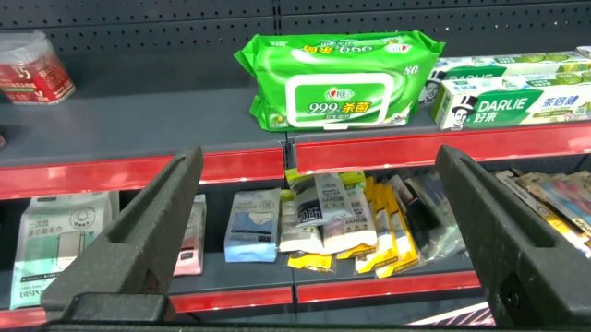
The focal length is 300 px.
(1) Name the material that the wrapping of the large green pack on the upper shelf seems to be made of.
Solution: Thin, shiny plastic film
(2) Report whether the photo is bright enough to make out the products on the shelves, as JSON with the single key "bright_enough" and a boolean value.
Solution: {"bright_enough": true}
(3) What depth does the camera see the green wipes pack at 334,78 at? (Unit: mm) Leave out the unit.
Solution: 271
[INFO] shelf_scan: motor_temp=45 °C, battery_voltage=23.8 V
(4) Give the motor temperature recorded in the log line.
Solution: 45 °C
(5) Looking at this picture, how long is the green wipes pack at 334,78? (Unit: mm) Leave out the unit.
Solution: 154
(6) need width of the green wipes pack at 334,78
(Unit: mm) Leave out the unit.
Solution: 95
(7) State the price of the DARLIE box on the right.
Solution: Can't tell from the photo
